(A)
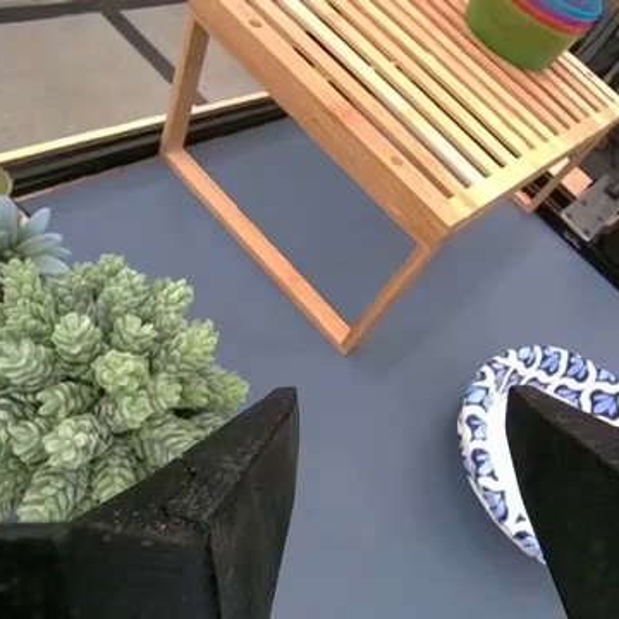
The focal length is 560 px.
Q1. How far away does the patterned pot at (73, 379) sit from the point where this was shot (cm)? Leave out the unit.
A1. 25.6

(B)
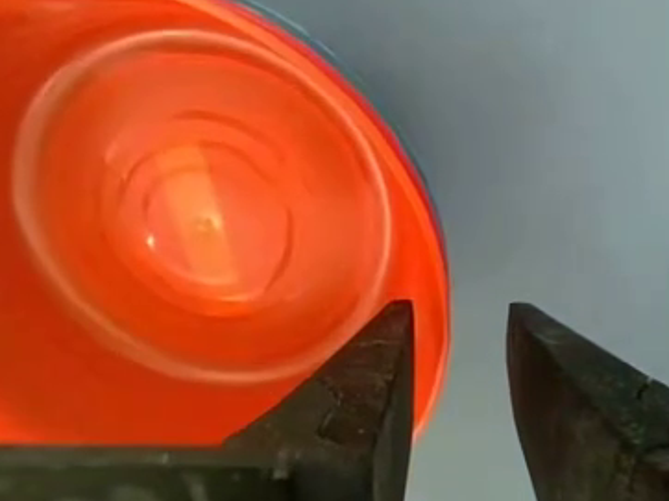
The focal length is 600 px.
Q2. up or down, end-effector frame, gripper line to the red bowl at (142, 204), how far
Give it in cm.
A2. up: 1.4

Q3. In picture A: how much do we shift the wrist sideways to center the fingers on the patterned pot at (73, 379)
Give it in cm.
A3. left: 14.0

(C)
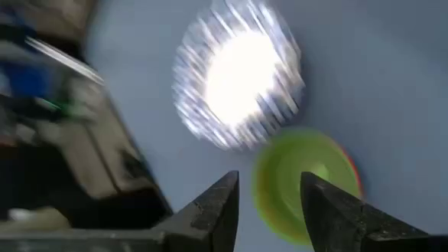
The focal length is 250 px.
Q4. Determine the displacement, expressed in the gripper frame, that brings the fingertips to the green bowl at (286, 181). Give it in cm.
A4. right: 3.8, down: 9.7, forward: 16.6

